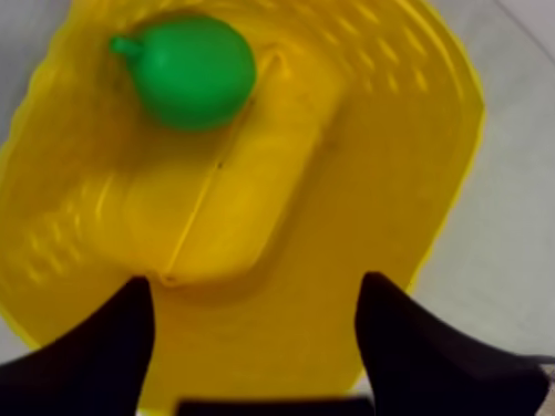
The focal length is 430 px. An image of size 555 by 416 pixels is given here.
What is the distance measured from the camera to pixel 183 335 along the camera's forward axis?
0.23 metres

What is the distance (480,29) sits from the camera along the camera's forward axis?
292 millimetres

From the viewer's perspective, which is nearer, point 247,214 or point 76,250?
point 76,250

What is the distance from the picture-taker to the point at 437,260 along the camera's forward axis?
314 mm

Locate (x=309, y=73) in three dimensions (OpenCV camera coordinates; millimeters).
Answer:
(21, -84, 258)

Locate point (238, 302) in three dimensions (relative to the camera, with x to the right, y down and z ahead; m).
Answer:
(-0.023, 0.058, 0.259)

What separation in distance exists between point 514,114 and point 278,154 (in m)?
0.20

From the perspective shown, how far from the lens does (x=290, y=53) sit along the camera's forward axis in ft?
0.83

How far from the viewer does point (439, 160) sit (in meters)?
0.20

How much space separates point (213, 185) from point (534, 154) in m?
0.27

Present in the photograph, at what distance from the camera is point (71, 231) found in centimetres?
22.0

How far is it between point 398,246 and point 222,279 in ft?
0.38

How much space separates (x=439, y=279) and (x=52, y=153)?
0.925ft

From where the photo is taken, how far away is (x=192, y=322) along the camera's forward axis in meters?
0.24

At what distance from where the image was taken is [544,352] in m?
0.34

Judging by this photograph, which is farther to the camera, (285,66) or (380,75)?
(285,66)

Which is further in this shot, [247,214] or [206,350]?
[247,214]
